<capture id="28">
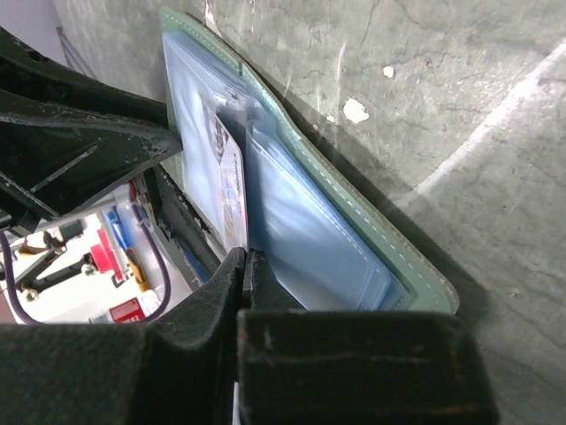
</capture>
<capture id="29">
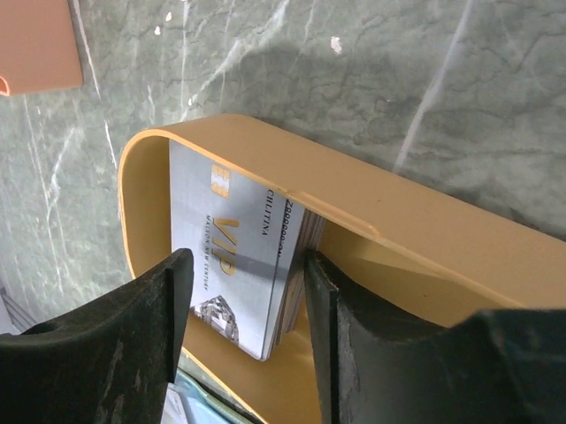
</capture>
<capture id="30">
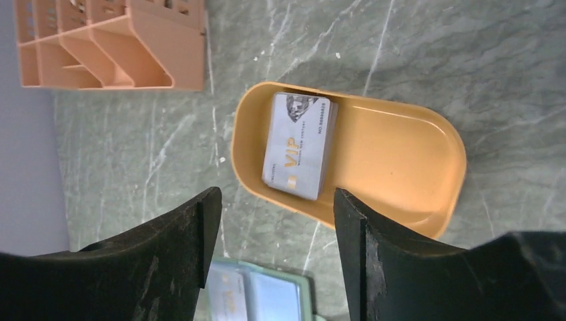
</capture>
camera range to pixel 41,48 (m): 0.401
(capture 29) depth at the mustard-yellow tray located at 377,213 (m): 0.099
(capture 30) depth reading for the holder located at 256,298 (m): 0.321
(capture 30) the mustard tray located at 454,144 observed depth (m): 0.204
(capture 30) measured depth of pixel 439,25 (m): 0.208
